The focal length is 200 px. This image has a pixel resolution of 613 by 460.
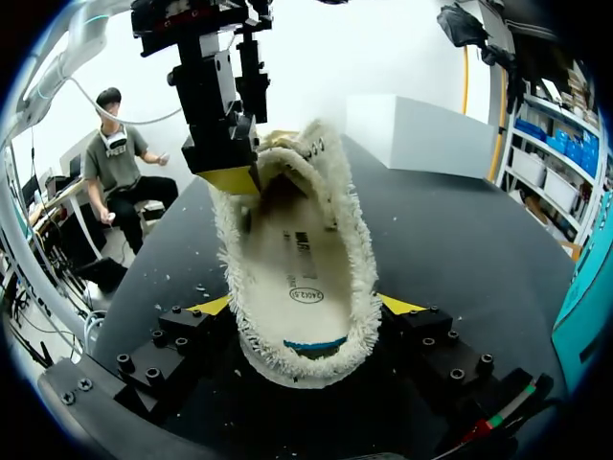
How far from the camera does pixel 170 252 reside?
0.546ft

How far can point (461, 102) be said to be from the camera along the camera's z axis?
1163 millimetres

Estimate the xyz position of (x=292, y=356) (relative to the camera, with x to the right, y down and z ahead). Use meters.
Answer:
(-0.006, 0.052, 0.070)

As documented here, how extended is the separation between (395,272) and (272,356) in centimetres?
11.7

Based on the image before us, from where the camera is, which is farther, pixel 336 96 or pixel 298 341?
pixel 336 96

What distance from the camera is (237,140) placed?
0.206 ft

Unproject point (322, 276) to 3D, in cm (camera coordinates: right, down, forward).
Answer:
(0.8, 2.8, 11.3)

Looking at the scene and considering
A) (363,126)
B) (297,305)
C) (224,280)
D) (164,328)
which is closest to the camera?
(164,328)

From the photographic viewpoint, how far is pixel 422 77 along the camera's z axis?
1098 mm

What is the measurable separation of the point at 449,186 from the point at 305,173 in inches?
12.18

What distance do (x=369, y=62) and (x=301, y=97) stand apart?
60.5cm

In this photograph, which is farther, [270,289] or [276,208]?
[276,208]

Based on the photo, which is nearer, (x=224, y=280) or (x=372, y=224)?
(x=224, y=280)

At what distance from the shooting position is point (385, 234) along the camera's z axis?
190 mm

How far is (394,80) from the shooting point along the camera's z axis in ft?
3.82

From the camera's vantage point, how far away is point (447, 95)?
1.16 m

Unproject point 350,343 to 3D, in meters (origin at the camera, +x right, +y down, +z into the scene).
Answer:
(0.018, 0.049, 0.074)

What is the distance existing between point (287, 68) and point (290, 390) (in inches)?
64.65

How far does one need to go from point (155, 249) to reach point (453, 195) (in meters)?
0.42

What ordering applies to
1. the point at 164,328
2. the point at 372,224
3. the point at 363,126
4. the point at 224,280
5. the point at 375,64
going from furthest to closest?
1. the point at 375,64
2. the point at 363,126
3. the point at 372,224
4. the point at 224,280
5. the point at 164,328

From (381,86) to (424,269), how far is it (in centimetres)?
161.5

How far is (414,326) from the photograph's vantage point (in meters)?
0.07

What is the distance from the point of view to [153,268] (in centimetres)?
14.7
